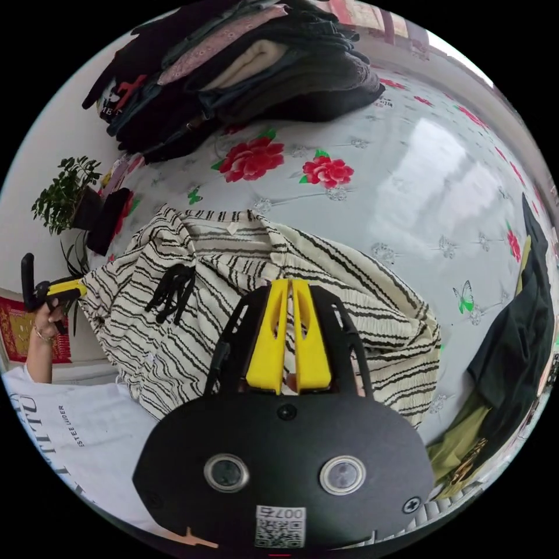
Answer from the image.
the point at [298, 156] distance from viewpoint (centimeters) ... 23
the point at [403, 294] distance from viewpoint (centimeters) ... 15
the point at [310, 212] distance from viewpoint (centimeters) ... 21
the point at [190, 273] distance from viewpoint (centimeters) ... 23
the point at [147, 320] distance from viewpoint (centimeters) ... 24
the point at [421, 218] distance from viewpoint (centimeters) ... 17
